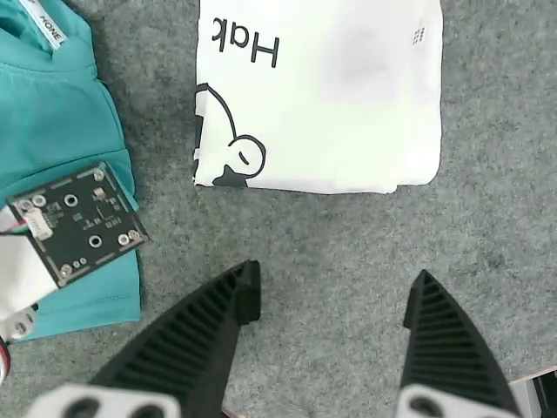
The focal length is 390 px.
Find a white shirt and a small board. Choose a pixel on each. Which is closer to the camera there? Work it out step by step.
White shirt: at (321, 96), depth ≈ 25.3 cm
Small board: at (77, 222), depth ≈ 15.2 cm
Compare the depths: 15.2 < 25.3
Closer: small board
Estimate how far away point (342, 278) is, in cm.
28.7
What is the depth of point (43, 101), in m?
0.225
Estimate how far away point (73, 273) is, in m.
0.148
